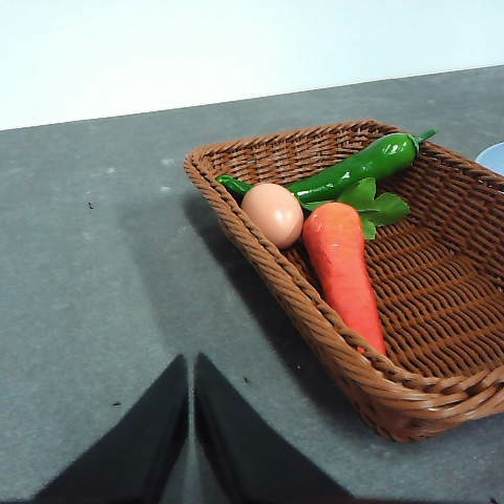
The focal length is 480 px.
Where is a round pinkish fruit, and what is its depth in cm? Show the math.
Pixel: (272, 213)
Edges: (252, 187), (300, 236)
Span in pixels = sqrt((300 - 252)^2 + (236 - 187)^2) = 69 px
True span ≈ 5.3 cm
Distance = focal length * true span / span in pixels = 480 * 5.3 / 69 = 36.9 cm
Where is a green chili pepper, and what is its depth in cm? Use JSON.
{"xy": [353, 169], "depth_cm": 39.1}
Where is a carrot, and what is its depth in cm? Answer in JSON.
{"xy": [345, 273], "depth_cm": 28.3}
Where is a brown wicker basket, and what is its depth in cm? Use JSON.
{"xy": [436, 369], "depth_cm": 25.7}
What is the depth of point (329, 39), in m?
0.735
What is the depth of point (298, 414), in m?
0.253
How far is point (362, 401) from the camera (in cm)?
22.4
